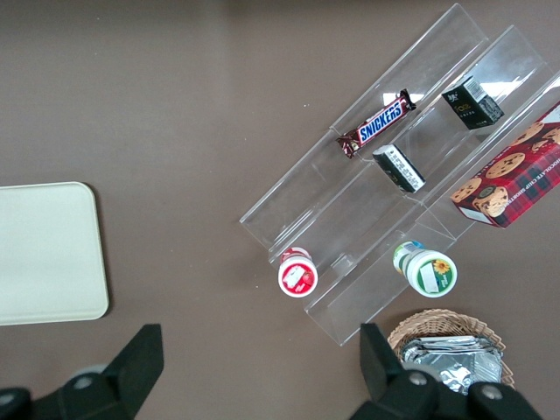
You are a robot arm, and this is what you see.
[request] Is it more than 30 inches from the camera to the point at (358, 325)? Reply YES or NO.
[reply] NO
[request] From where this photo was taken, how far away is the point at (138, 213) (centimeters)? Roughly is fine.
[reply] 63 centimeters
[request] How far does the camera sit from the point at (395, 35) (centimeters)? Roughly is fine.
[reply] 59 centimeters
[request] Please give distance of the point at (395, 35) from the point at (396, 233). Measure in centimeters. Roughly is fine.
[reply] 34 centimeters
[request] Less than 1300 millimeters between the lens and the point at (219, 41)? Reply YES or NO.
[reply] YES
